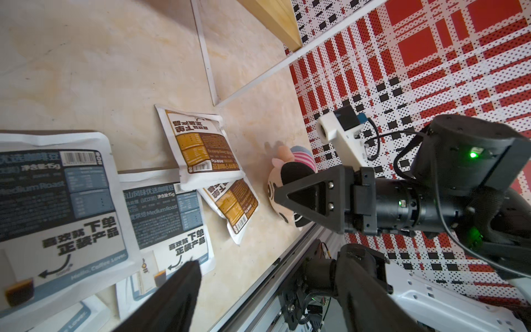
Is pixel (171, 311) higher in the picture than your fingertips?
no
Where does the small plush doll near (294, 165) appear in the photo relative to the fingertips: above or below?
above
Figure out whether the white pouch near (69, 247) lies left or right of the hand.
left
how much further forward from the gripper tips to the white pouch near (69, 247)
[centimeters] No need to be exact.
3
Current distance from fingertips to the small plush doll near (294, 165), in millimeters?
251
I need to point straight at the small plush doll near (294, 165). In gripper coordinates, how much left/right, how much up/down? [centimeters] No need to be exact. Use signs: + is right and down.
5, 7
